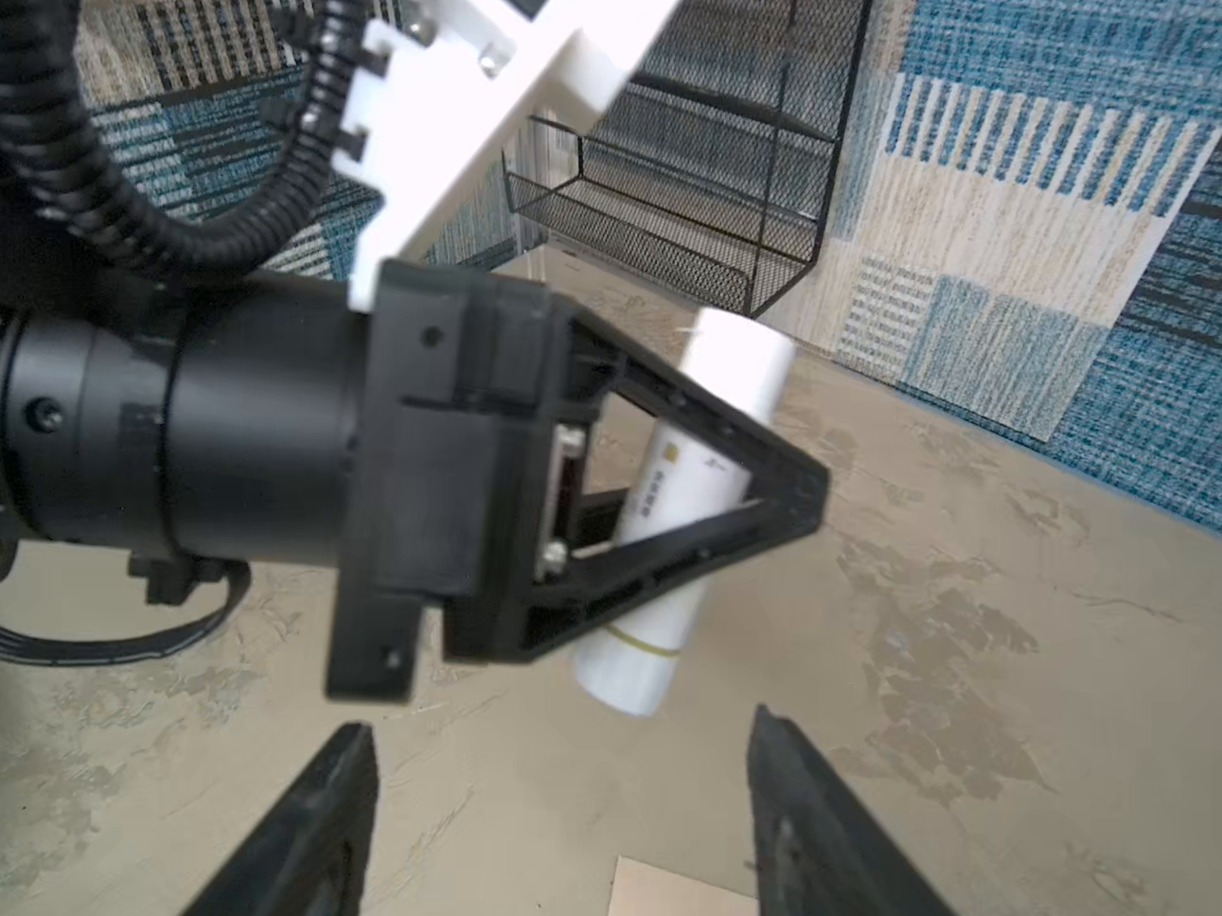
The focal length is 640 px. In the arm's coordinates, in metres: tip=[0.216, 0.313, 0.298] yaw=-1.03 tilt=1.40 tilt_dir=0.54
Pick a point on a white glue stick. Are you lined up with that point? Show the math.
White glue stick: at (737, 355)
Where the gripper would land, going straight down: below the picture
Gap right in the picture: about 0.041 m
Gap up in the picture: about 0.076 m
Picture right, in the arm's axes = (cos(yaw), sin(yaw)) = (cos(-1.03), sin(-1.03)) = (0.515, -0.857)
Picture up, in the arm's axes = (-sin(yaw), cos(yaw)) = (0.857, 0.515)
Move = gap right * picture right + gap up * picture up = 0.041 * (0.515, -0.857) + 0.076 * (0.857, 0.515) = (0.086, 0.004) m
New position = tip + move = (0.216, 0.313) + (0.086, 0.004) = (0.302, 0.317) m
Length of the move = sqrt(0.086^2 + 0.004^2) = 0.086 m
Lined up (within 0.02 m)? 0.086 >= 0.02, so no
